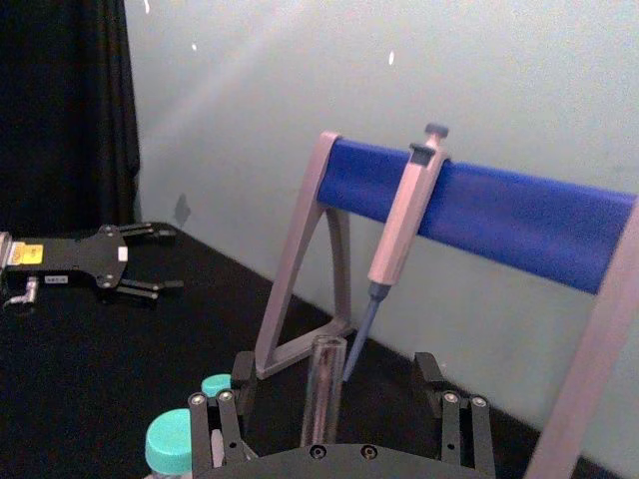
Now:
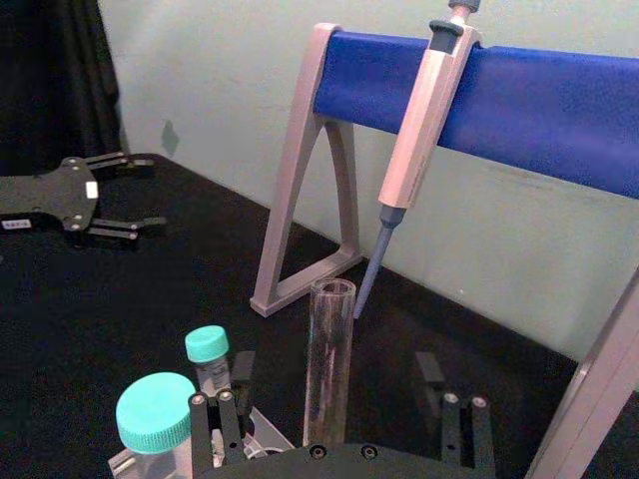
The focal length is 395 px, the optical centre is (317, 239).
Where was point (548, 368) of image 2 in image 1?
[522, 442]
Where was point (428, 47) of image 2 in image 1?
[409, 161]
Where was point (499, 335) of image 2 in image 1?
hidden
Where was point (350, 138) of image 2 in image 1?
[347, 224]
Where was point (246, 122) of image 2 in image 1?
[254, 201]
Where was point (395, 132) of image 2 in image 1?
[384, 222]
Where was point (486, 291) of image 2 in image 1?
[466, 366]
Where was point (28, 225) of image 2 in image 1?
[65, 280]
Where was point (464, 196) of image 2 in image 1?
[445, 277]
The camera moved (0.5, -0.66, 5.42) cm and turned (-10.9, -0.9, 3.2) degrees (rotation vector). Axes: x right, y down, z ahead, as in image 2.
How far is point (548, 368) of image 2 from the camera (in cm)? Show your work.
Same point in image 1: (522, 442)
Lens distortion: small
Without the rotation = (522, 442) rotated by (10.9, 0.9, -3.2) degrees = (523, 345)
Parallax in x = 523 − 548 = -25 px
Pixels from centre = 523 − 317 = 206 px
Depth = (focal length × move right − pixels from centre × move ahead) ÷ parallax = (395 × 0.5 − 206 × 5.42) ÷ (-25) = (197.5 − 1116.52) ÷ (-25) = -919.02 ÷ (-25) = 36.8 cm
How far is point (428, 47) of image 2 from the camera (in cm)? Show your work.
Same point in image 1: (409, 161)
Lens distortion: small
Without the rotation = (409, 161) rotated by (10.9, 0.9, -3.2) degrees = (414, 73)
Parallax in y = 73 − 47 = 26 px
Pixels from centre = 73 − 239 = -166 px
Depth = (focal length × move down − pixels from centre × move ahead) ÷ parallax = (395 × (-0.66) − (-166) × 5.42) ÷ 26 = (-260.7 − (-899.72)) ÷ 26 = 639.02 ÷ 26 = 24.6 cm
